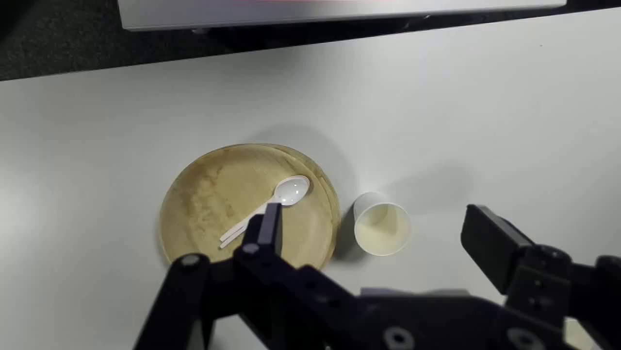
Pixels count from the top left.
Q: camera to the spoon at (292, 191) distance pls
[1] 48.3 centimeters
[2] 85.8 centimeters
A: 1
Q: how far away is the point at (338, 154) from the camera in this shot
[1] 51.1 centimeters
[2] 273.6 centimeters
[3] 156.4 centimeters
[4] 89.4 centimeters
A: 1
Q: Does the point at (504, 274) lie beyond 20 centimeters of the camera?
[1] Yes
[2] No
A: 2
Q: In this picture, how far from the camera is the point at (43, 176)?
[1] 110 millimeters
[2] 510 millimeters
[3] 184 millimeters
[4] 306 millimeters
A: 2
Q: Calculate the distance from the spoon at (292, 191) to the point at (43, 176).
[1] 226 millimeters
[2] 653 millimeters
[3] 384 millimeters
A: 3
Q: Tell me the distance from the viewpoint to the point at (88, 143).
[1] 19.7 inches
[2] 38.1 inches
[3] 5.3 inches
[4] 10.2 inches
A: 1
